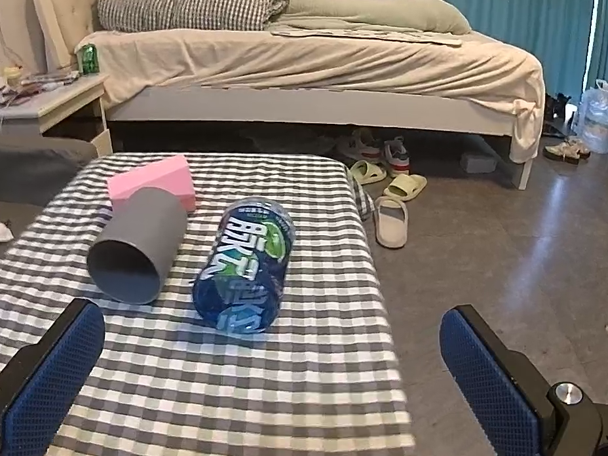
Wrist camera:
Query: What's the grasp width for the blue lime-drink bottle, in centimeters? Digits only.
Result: 6.0
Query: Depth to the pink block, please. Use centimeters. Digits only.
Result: 44.2
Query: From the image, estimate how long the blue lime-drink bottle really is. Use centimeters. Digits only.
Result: 11.7
